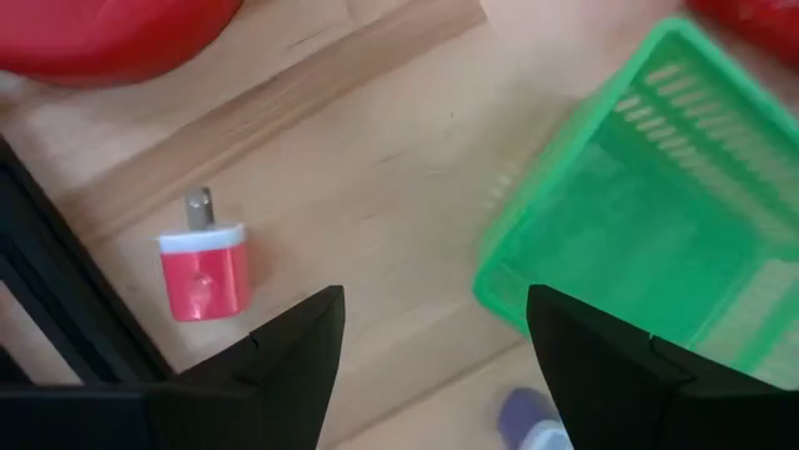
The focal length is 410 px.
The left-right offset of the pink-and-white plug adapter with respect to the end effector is nine centimetres left.
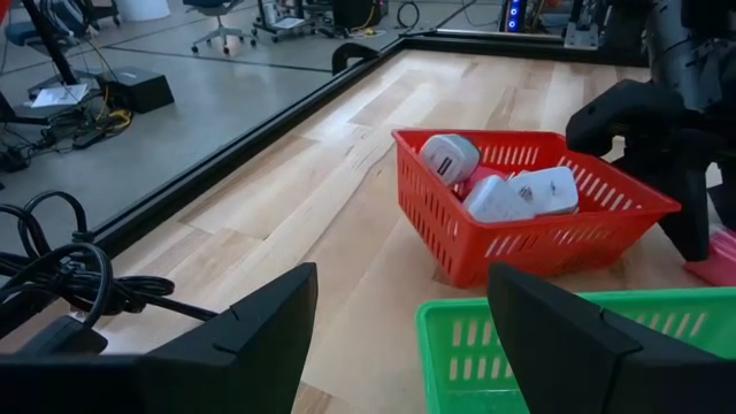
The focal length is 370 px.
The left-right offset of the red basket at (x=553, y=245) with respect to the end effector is ten centimetres right.
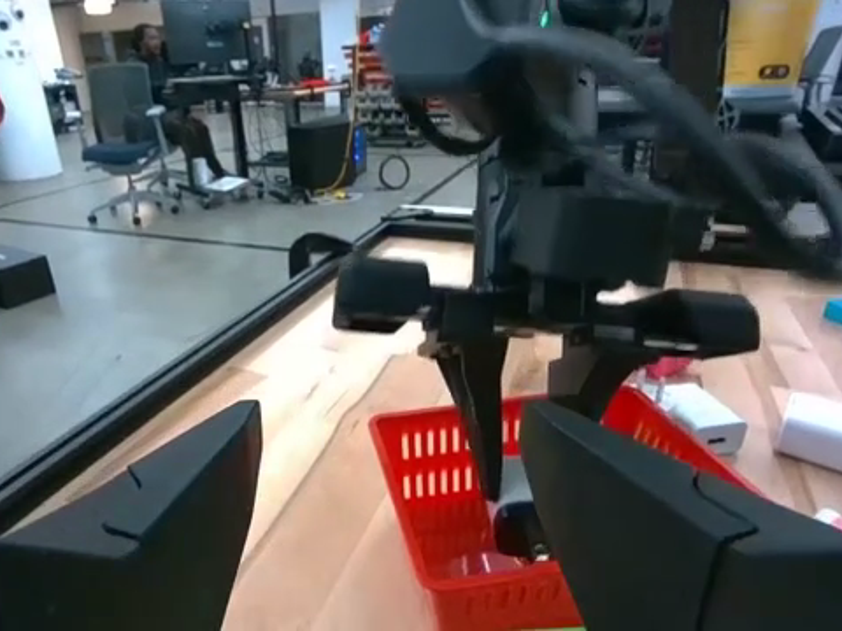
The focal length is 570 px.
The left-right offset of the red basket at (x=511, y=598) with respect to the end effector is five centimetres right.
